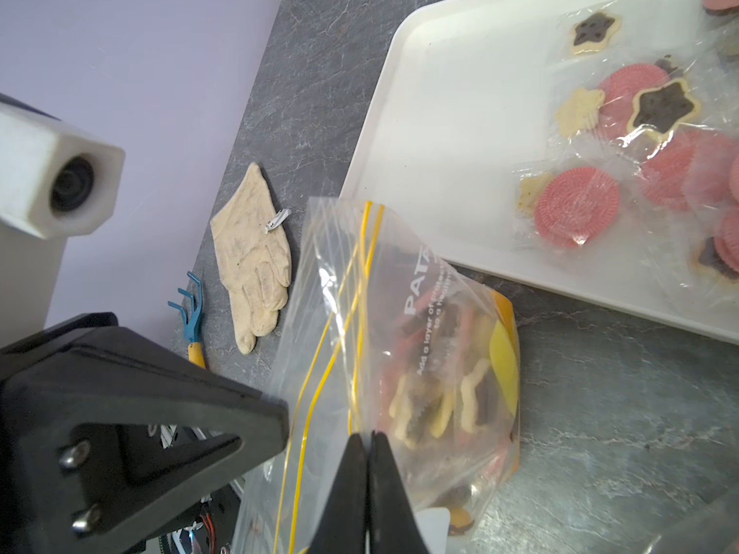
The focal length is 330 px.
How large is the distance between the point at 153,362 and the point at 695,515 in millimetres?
257

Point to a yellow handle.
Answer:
(197, 355)

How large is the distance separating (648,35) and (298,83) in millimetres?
418

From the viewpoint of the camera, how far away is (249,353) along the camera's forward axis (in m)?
0.409

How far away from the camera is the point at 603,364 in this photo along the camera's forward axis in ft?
0.660

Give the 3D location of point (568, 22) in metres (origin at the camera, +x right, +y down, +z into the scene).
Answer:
(0.154, -0.184, 0.251)

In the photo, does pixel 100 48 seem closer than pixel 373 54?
No

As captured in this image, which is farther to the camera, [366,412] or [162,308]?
[162,308]

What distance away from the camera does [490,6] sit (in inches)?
11.37

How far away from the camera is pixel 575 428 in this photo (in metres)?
0.203

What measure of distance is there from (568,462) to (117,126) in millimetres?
678

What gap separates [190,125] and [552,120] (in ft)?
1.861

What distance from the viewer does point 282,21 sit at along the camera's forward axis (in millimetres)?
568

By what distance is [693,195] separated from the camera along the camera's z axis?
0.591 feet

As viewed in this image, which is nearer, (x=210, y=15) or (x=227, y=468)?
(x=227, y=468)

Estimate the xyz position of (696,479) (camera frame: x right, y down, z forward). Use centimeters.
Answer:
(16.5, 9.5, 17.0)

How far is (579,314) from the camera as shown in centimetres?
21.4

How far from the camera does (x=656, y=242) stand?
193mm

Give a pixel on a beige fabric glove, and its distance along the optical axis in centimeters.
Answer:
(250,249), 44.5 centimeters
